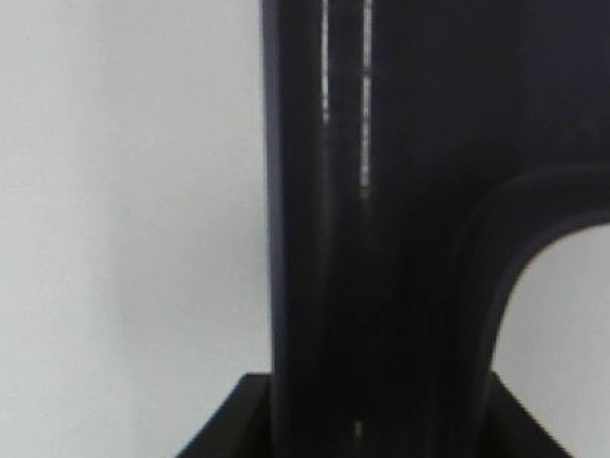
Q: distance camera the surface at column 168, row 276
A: 20.9 cm
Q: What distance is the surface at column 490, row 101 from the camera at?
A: 15.8 cm
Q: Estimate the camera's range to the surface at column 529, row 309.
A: 20.2 cm
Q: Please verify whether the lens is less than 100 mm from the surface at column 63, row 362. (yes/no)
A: no
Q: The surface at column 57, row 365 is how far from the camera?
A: 21.9 cm
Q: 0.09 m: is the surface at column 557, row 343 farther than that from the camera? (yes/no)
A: yes
